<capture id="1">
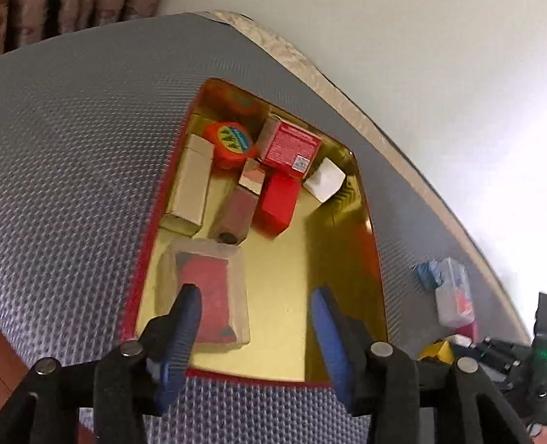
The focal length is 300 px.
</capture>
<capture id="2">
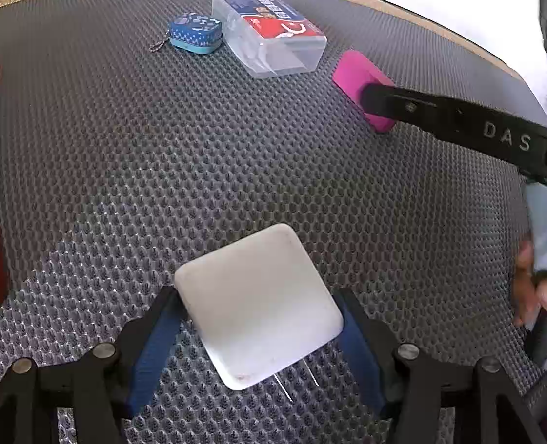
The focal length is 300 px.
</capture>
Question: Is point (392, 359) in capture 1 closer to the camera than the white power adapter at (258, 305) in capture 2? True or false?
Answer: true

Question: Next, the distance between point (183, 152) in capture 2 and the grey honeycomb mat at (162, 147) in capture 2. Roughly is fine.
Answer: 14 mm

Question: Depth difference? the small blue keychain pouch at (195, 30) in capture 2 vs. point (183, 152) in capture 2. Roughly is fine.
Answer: 29 mm

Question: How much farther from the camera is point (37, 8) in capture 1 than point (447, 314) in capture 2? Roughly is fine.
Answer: 175 mm

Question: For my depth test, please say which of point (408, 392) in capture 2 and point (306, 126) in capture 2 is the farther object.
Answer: point (306, 126) in capture 2

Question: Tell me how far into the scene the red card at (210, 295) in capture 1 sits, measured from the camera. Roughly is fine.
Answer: 193 mm

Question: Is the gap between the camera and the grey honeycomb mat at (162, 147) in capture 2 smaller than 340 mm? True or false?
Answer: true

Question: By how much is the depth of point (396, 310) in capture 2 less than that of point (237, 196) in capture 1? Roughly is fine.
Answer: 76 mm

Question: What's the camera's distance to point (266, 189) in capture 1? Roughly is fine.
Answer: 266 mm

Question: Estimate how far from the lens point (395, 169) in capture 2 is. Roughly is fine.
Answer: 205 mm

